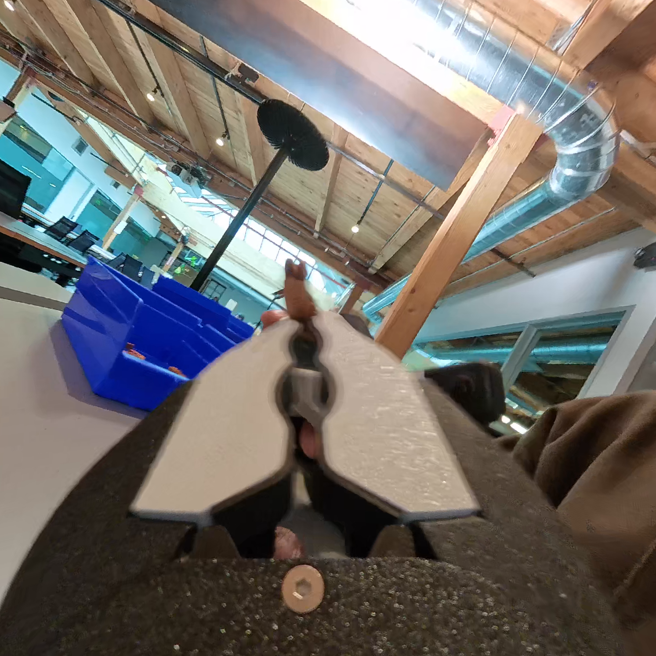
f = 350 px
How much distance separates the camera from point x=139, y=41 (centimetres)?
434.4 cm
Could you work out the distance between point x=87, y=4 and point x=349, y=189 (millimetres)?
3860 mm
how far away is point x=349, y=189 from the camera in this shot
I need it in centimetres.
504.1 cm
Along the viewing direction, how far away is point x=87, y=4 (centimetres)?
436.2 cm
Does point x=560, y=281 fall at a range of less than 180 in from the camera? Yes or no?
Yes
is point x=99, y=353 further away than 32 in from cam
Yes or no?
No
